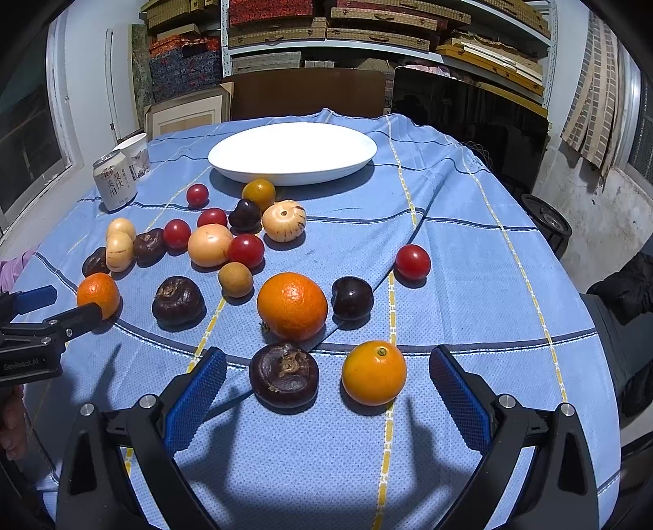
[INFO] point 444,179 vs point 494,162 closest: Point 444,179.
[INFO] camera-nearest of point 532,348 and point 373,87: Point 532,348.
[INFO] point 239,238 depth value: 19.7 centimeters.
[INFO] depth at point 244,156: 36.6 centimeters.
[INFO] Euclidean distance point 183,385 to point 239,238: 14.4 centimeters.
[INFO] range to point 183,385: 7.4 centimeters.
